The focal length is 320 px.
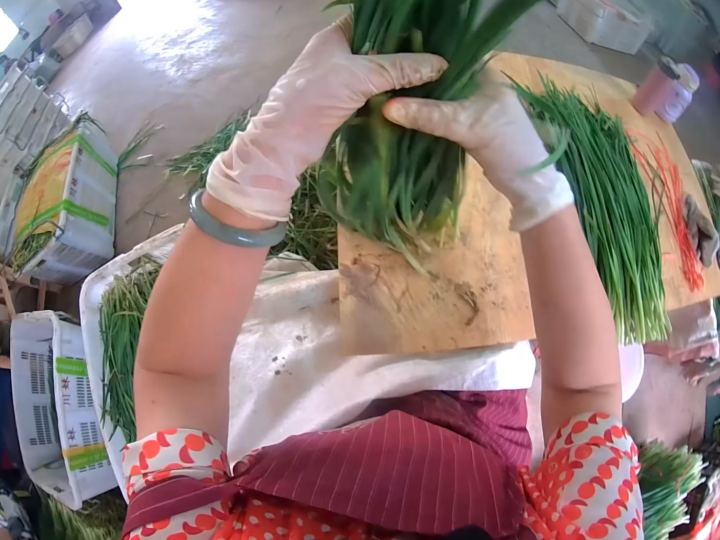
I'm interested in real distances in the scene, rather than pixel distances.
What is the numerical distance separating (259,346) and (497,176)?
1.278ft

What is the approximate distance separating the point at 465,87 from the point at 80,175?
53.33 inches

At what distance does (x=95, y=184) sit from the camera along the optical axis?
0.923m

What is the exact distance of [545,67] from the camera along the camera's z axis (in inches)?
20.43

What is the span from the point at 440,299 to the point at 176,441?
13.42 inches

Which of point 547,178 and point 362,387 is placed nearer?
point 547,178

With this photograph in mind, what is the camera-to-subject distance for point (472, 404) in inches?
14.29

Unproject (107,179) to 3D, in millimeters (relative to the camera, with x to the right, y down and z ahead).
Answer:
(-1122, -405, 1023)

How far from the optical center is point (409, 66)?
14.6cm

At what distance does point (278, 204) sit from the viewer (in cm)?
19.0

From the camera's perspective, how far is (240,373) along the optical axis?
0.414 meters

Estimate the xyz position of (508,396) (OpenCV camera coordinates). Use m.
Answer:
(0.204, 0.174, 0.374)

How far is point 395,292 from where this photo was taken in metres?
0.413

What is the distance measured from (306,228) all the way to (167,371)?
25.57 inches

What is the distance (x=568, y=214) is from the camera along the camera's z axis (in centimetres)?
17.8

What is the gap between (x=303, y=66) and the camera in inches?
5.90

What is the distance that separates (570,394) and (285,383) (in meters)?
0.347

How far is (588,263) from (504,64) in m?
0.564

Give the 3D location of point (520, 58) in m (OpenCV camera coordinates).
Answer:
(0.362, -0.474, 0.521)
